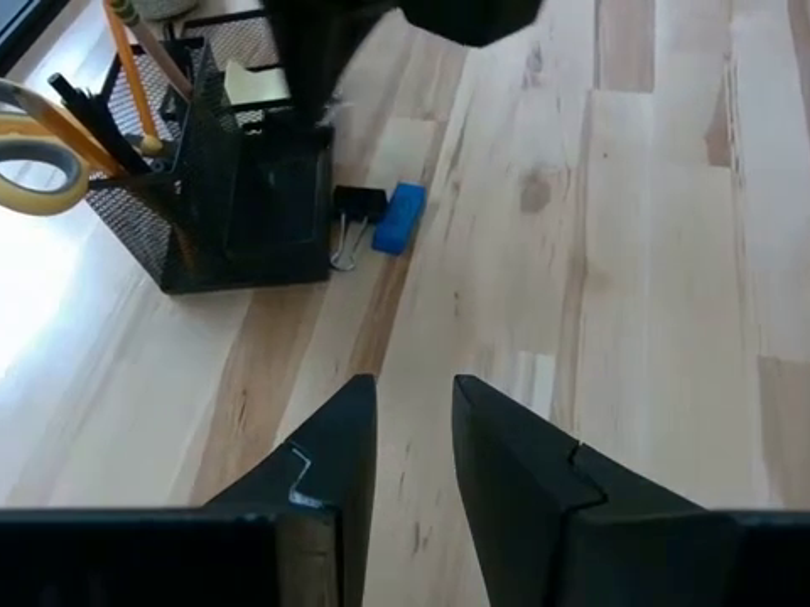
Input: If someone dragged the yellow-handled scissors at 37,135 to the tiny blue block at 394,233, would that drag bring the object closer to the camera or farther from it?
Output: Farther.
Input: The gripper should back off from the yellow-handled scissors at 37,135; which way should it move sideways?
Output: Right.
Input: Find the organizer at 218,220 in the image. Is the yellow-handled scissors at 37,135 to the right or left of it?
Output: Left.
Input: Which way, left or right, should the organizer at 218,220 be dragged across the image to reach the tiny blue block at 394,233?
Output: Right.
Input: As the frame is displayed, does the yellow-handled scissors at 37,135 sit down or up from the tiny blue block at 394,233?
Output: Up.
